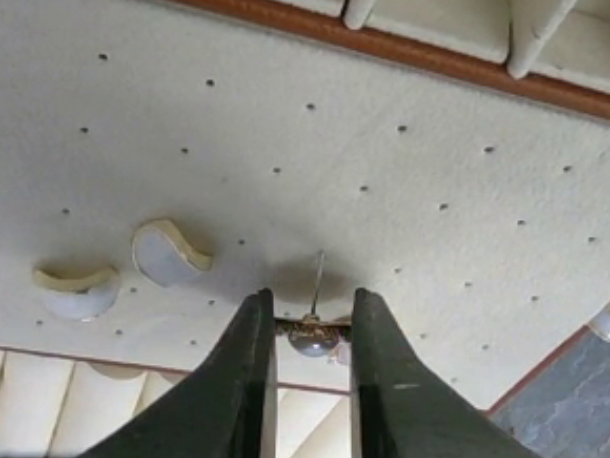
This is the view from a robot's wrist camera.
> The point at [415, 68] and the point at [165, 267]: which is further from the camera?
point at [165, 267]
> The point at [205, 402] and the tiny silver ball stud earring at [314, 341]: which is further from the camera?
tiny silver ball stud earring at [314, 341]
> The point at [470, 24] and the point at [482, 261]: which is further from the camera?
point at [482, 261]
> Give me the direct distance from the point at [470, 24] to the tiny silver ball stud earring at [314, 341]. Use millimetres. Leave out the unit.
66
